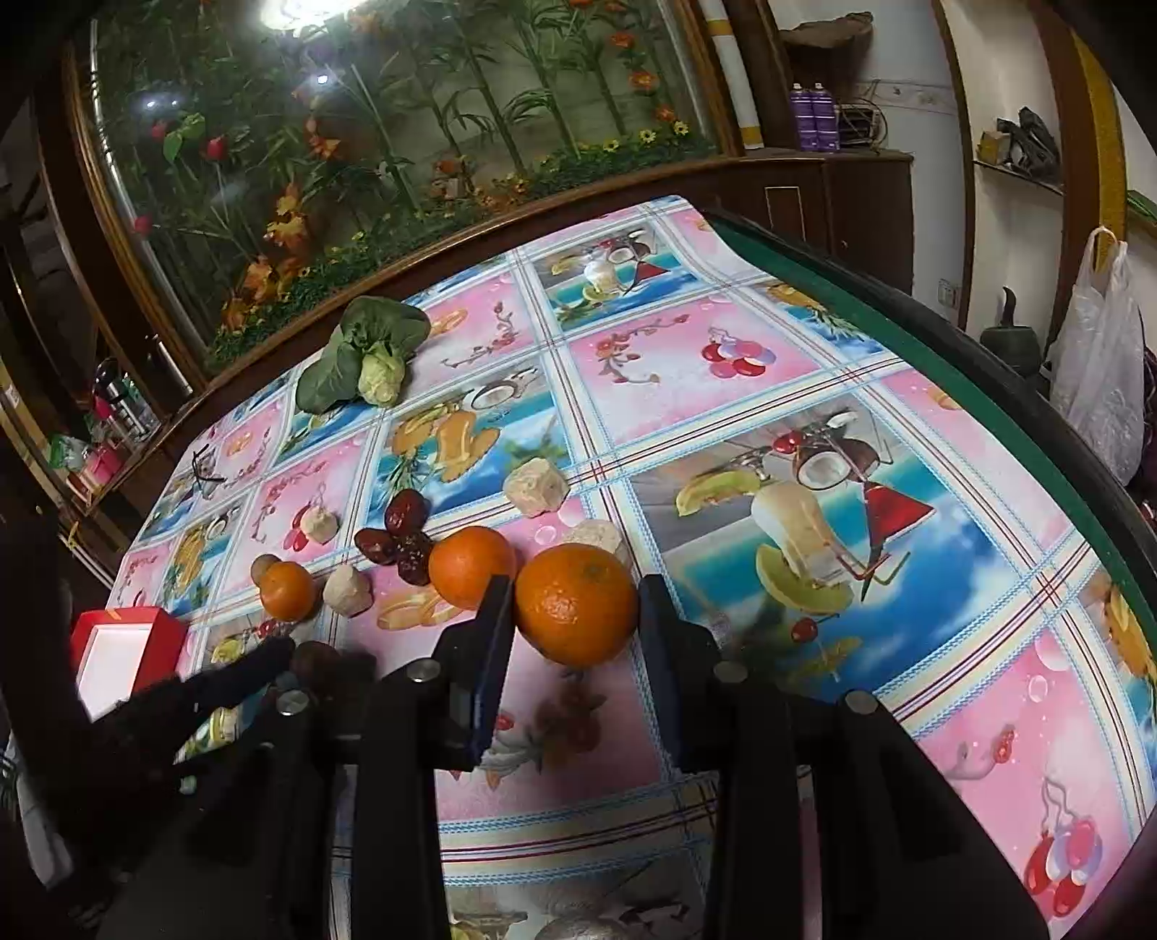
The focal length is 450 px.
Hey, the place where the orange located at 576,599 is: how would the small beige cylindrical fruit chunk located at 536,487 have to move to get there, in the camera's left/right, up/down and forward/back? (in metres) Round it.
Right: 0.02 meters, down: 0.03 meters and back: 0.07 meters
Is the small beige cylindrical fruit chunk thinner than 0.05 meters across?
Yes
